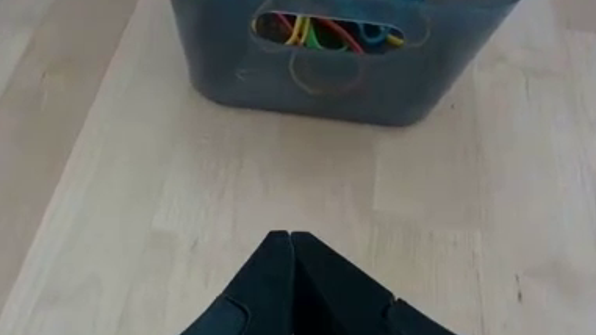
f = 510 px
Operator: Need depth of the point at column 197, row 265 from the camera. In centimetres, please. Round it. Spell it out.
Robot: Twenty centimetres
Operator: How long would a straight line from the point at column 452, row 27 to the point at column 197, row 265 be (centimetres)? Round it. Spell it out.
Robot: Thirteen centimetres
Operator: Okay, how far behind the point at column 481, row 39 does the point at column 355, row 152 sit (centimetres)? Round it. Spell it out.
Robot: Four centimetres
